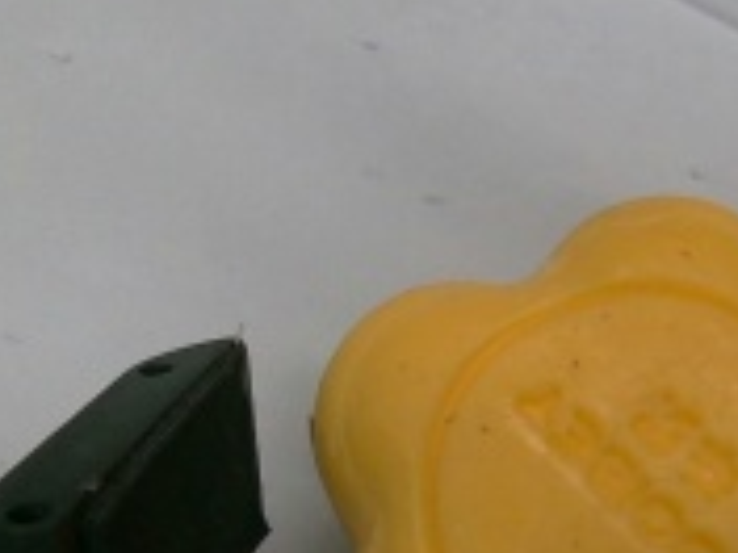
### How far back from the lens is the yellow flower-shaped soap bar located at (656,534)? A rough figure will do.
3 inches

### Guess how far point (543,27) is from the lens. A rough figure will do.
6 inches

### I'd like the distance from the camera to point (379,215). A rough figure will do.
5 inches

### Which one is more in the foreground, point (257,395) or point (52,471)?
Point (52,471)

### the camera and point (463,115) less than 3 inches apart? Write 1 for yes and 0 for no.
0

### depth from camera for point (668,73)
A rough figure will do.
5 inches

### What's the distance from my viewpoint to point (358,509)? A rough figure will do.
3 inches

